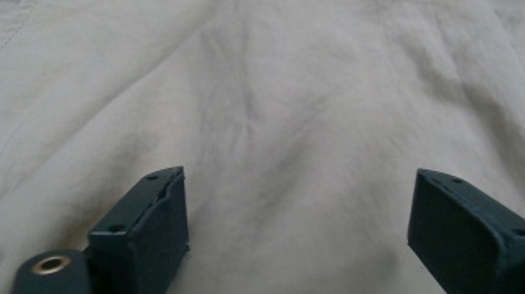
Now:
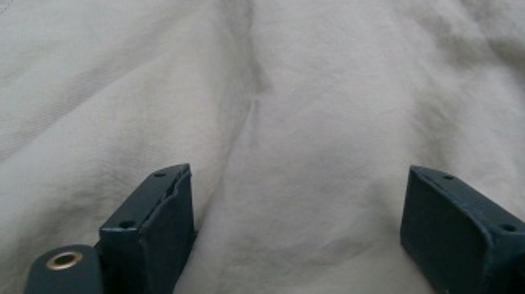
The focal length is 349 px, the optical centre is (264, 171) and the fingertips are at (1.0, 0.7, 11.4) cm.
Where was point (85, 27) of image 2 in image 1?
[95, 50]
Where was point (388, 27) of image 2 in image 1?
[377, 51]
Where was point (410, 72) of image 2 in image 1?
[393, 96]
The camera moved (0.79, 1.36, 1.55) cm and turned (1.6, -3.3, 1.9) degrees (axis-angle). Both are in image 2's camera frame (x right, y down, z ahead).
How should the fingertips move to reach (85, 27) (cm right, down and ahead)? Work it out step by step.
In image 1: (95, 50)
Lens distortion: small
Without the rotation = (95, 50) rotated by (-1.6, 3.3, -1.9) degrees = (117, 69)
Parallax in y = 69 - 27 = 42 px
Pixels from centre = 69 - 171 = -102 px
Depth = (focal length × move down - pixels from centre × move ahead) / parallax = (349 × 1.36 - (-102) × 1.55) / 42 = (474.64 - (-158.1)) / 42 = 632.74 / 42 = 15.1 cm
Right of the camera = (x - centre x) × depth / focal length = (85 - 264) × 15.1 / 349 = -7.7 cm
Down from the camera = (y - centre y) × depth / focal length = (27 - 171) × 15.1 / 349 = -6.2 cm
Offset = (right, down, depth) - fingertips = (-7.7, -6.2, 15.1) - (1.0, 0.7, 11.4) = (-8.7, -6.9, 3.7) cm
Between the fingers? no
